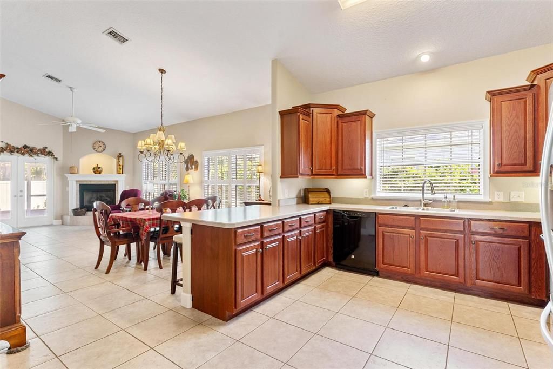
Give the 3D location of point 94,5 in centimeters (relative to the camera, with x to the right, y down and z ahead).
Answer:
(-220, -217, 329)

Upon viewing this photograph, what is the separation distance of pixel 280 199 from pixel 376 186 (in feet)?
4.94

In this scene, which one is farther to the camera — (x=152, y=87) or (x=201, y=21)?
(x=152, y=87)

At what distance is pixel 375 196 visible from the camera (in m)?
4.15

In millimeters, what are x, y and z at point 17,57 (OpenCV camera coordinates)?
(-4559, -2235, 4781)

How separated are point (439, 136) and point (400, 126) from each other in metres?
0.52

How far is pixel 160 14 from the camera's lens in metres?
3.26

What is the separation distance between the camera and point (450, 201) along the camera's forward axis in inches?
140

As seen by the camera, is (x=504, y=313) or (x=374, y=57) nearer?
(x=504, y=313)

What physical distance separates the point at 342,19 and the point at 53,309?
167 inches

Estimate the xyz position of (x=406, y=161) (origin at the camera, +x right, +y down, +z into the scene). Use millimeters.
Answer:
(1887, -332, 3938)

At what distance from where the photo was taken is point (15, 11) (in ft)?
11.7

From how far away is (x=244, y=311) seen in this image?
102 inches

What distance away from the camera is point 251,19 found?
3162mm

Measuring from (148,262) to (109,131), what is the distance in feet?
21.7

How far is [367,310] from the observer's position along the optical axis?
262 cm

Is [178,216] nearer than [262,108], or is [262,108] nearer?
[178,216]

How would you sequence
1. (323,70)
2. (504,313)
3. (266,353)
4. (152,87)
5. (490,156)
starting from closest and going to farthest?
(266,353), (504,313), (490,156), (323,70), (152,87)

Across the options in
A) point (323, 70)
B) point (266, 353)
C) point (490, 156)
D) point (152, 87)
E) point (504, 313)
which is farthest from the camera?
point (152, 87)

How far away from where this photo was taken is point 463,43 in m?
3.16

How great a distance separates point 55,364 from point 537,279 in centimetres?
410

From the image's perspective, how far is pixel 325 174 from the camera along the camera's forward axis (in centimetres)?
404

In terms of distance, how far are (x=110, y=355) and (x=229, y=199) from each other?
4868 mm
